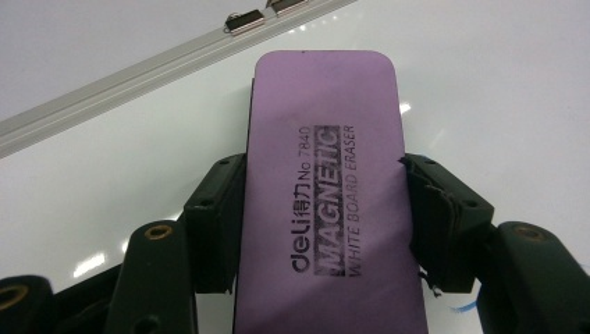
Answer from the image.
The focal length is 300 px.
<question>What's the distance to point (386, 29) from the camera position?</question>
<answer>Estimated at 15.1 centimeters.</answer>
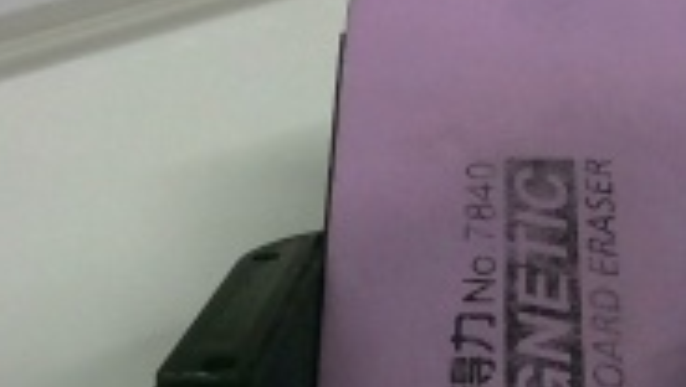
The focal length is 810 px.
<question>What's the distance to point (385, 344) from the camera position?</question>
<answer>Estimated at 8.3 centimeters.</answer>
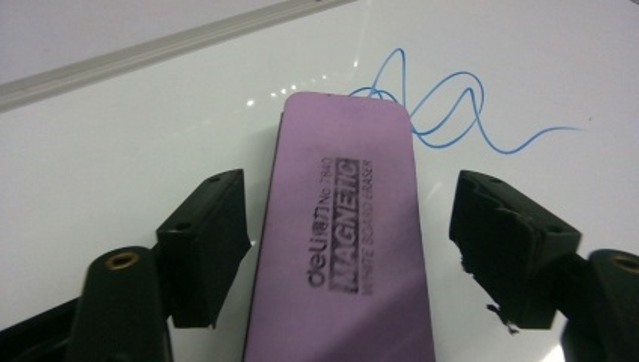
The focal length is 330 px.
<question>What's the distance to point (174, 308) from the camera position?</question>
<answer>Estimated at 7.1 centimeters.</answer>
